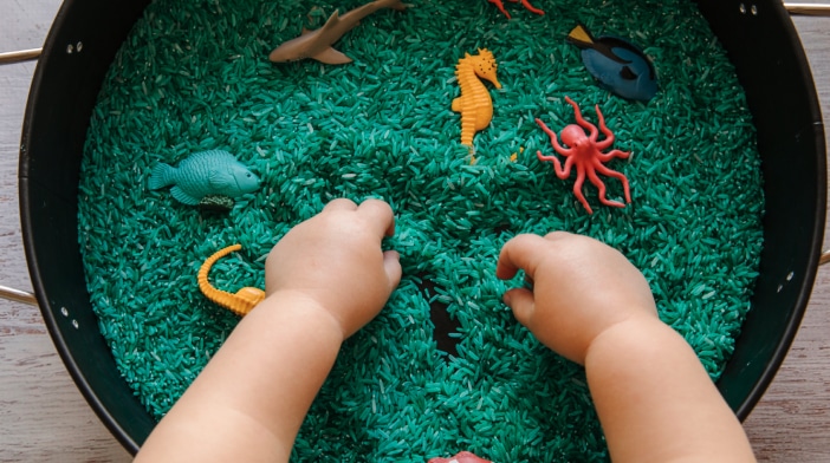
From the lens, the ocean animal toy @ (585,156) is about 539 millimeters away.
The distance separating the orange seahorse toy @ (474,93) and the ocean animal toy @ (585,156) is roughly 64 millimeters.
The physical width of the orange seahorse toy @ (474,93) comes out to 20 millimeters.
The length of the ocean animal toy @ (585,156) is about 60 millimeters.
